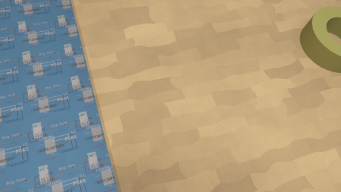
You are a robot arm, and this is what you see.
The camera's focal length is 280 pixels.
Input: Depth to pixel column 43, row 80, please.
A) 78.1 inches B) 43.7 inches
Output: B
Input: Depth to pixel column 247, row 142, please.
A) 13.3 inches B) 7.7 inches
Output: B
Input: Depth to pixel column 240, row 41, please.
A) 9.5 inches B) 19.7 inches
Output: A
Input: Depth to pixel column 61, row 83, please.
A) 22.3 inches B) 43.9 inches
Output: B
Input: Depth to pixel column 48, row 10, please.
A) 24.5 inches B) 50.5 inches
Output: B
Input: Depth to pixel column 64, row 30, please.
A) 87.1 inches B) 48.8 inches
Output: B
